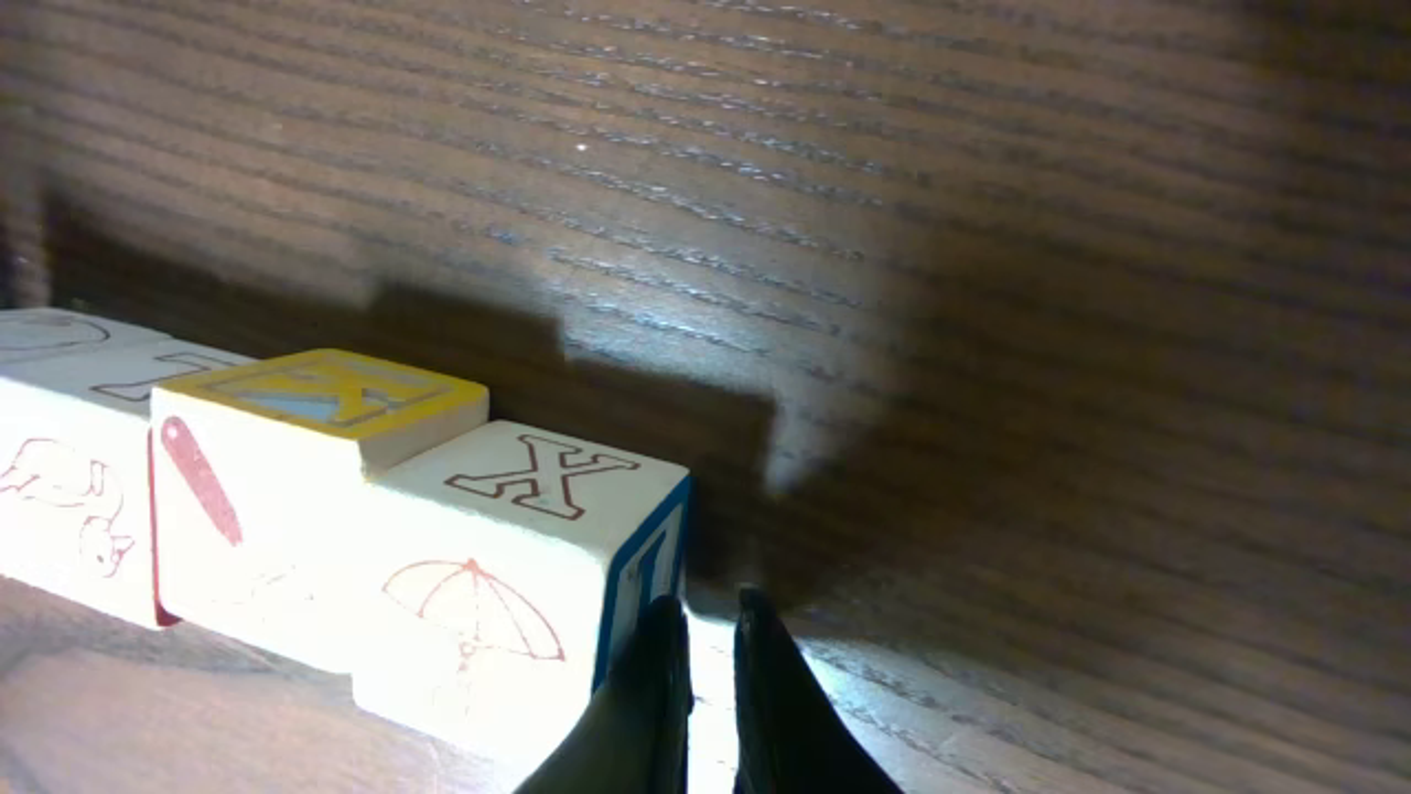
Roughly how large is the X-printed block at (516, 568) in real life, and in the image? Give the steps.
Actual size ~ 4.0 cm
Opposite edges: (470, 743), (552, 432)
Size in pixels = sqrt((552 - 470)**2 + (743 - 432)**2) = 322 px
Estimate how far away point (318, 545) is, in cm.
8.3
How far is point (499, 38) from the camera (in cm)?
9.3
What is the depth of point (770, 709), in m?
0.064
